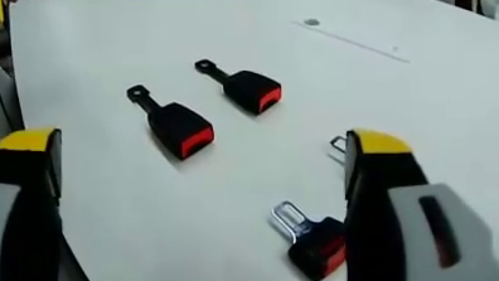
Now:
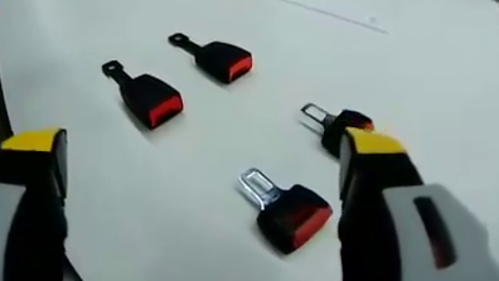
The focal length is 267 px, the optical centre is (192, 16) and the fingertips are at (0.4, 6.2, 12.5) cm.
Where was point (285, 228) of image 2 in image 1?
[318, 259]
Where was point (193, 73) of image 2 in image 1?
[221, 103]
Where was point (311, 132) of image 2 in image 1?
[339, 165]
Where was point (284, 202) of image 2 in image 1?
[315, 234]
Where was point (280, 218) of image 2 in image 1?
[312, 250]
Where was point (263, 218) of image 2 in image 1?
[295, 250]
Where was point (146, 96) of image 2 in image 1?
[177, 126]
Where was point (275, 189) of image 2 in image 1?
[306, 222]
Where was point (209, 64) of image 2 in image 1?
[238, 94]
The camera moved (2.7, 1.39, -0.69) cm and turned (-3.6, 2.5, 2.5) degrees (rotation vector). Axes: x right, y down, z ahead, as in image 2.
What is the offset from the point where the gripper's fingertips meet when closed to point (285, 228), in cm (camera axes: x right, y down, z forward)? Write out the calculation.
Same point in image 1: (318, 259)
Lens distortion: too large to triangulate
Depth by eye ≈ 13.9 cm
Right of the camera ≈ 6.8 cm
Down from the camera ≈ 15.5 cm
From the fingertips = (right, down, depth) − fingertips = (6.8, 15.5, 13.9) − (0.4, 6.2, 12.5) = (6.4, 9.3, 1.4) cm
Between the fingers? no
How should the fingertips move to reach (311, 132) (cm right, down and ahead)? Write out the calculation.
Same point in image 1: (339, 165)
Lens distortion: too large to triangulate
Depth by eye ≈ 25.0 cm
Right of the camera ≈ 13.0 cm
Down from the camera ≈ 12.7 cm
From the fingertips = (right, down, depth) − fingertips = (13.0, 12.7, 25.0) − (0.4, 6.2, 12.5) = (12.6, 6.5, 12.5) cm
Between the fingers? no
